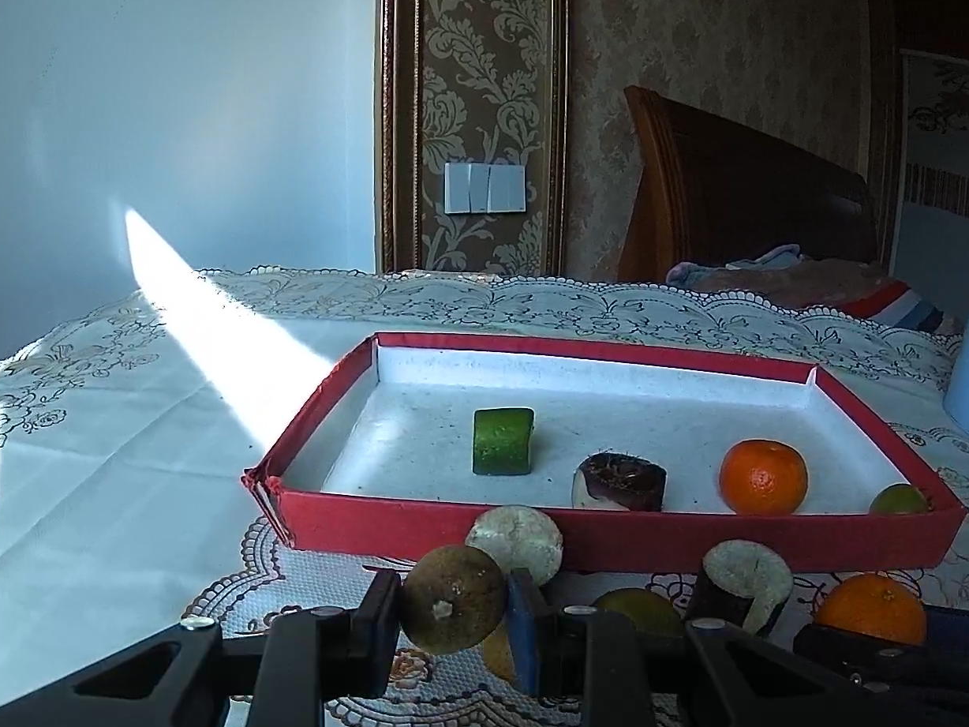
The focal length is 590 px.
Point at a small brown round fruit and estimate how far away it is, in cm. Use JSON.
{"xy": [451, 605], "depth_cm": 13.9}
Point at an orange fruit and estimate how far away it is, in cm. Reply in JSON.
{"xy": [763, 477], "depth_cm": 23.8}
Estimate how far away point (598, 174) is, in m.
1.16
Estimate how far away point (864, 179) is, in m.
2.03
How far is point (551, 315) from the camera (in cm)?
55.5
